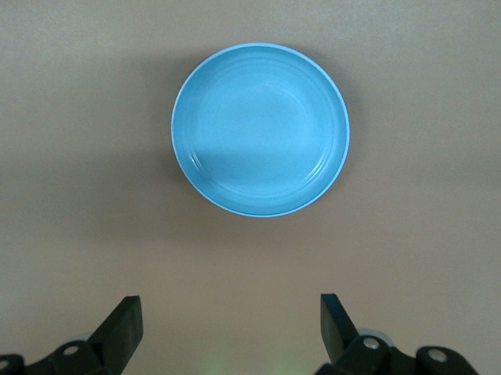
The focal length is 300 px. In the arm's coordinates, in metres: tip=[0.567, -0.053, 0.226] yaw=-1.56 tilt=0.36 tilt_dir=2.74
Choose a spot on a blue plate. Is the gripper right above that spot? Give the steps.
Blue plate: at (261, 125)
Spot straight below the gripper: (267, 159)
Error right in the image ≈ -0.008 m
Error up in the image ≈ 0.041 m
Image right, in the arm's axes = (cos(yaw), sin(yaw)) = (cos(-1.56), sin(-1.56)) = (0.011, -1.000)
Image up, in the arm's axes = (-sin(yaw), cos(yaw)) = (1.000, 0.011)
Move = error right * image right + error up * image up = -0.008 * (0.011, -1.000) + 0.041 * (1.000, 0.011) = (0.041, 0.008) m
New position = tip + move = (0.567, -0.053) + (0.041, 0.008) = (0.608, -0.045) m
Length of the move = sqrt(0.041^2 + 0.008^2) = 0.042 m
Lined up (within 0.02 m)? 0.042 >= 0.02, so no
